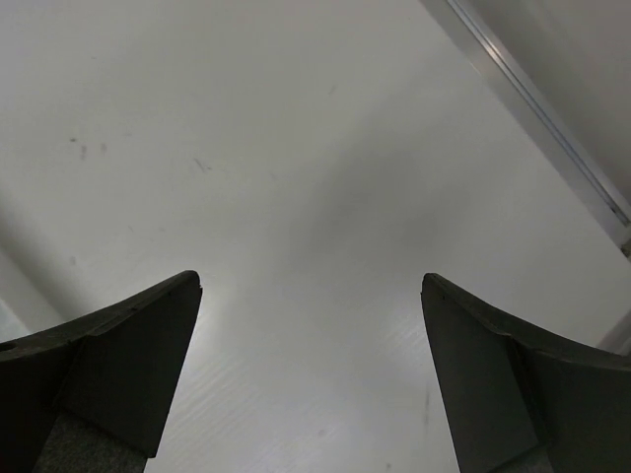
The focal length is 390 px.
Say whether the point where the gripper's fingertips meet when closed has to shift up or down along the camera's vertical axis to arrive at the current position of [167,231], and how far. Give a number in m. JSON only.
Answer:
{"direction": "up", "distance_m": 0.021}

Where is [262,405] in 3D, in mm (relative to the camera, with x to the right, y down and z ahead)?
(-47, 131, 295)

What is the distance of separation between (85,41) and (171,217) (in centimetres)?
14.7

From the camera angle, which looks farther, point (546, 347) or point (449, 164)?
point (449, 164)

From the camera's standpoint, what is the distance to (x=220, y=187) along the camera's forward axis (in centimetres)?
29.8

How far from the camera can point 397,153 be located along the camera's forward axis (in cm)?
32.1

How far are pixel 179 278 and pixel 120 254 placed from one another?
18.1cm

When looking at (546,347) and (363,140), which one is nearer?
(546,347)

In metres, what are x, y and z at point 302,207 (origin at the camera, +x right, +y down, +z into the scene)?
(-0.017, -0.021, 0.307)

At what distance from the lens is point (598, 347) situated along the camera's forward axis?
13.44 inches

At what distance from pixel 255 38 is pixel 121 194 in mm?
161

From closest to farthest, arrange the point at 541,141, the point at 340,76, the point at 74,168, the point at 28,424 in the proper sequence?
1. the point at 28,424
2. the point at 74,168
3. the point at 340,76
4. the point at 541,141

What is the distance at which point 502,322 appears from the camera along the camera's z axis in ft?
0.313

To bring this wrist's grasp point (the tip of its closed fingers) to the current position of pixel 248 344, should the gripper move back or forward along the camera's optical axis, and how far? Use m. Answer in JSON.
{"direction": "forward", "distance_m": 0.146}

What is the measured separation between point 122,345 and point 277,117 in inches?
9.67

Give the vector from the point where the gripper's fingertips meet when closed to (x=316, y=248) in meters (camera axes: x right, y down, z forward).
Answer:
(0.000, -0.007, 0.158)

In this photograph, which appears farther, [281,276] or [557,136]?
[557,136]

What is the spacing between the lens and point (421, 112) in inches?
12.86

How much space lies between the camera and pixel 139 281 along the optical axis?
28.6 centimetres

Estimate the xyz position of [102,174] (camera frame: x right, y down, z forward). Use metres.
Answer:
(-0.166, -0.044, 0.286)

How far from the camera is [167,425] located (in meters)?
0.284

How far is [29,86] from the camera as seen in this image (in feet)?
0.922

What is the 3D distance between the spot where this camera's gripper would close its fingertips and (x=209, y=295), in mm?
167

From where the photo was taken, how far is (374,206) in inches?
12.44

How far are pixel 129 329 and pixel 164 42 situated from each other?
27.5cm

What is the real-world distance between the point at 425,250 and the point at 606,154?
0.213 m

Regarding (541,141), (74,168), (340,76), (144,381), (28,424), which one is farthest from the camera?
(541,141)
